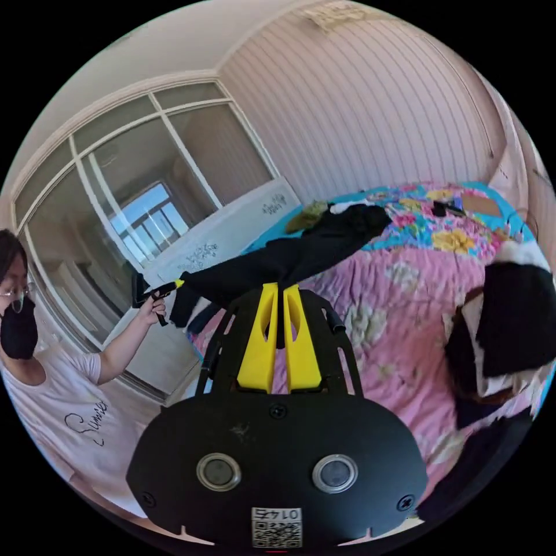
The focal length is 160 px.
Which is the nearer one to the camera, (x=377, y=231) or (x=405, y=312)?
(x=405, y=312)

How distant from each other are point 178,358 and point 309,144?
247.3cm

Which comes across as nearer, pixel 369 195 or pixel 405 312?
pixel 405 312

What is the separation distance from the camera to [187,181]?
120.4 cm

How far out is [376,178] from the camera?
1173 millimetres

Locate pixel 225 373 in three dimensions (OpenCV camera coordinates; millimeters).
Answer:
(-23, 37, 60)

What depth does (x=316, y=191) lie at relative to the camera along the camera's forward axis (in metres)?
1.639

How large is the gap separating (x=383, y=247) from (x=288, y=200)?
4.620ft

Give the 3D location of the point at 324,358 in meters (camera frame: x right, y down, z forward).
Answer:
(0.020, 0.033, 0.066)

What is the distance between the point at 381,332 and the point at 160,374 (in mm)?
1843

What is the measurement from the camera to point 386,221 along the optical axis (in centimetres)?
75.8

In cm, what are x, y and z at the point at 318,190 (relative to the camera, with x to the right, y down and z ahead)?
(43.5, -104.5, 161.5)

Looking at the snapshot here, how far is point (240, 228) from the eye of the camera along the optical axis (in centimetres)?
143.7

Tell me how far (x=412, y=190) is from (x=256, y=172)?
161.8 cm

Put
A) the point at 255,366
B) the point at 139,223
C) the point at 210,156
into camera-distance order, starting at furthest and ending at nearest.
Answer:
the point at 210,156, the point at 139,223, the point at 255,366

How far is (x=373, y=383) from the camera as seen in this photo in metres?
0.295

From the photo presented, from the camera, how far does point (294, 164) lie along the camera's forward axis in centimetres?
150.2

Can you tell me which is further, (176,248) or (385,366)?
(176,248)

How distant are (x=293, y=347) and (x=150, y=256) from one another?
1.521 meters

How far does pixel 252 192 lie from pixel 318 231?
930 mm

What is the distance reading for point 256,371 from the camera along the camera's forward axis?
0.062 meters

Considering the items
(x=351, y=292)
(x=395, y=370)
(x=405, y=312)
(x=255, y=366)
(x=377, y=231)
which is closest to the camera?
(x=255, y=366)

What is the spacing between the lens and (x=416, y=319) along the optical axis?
0.341 metres
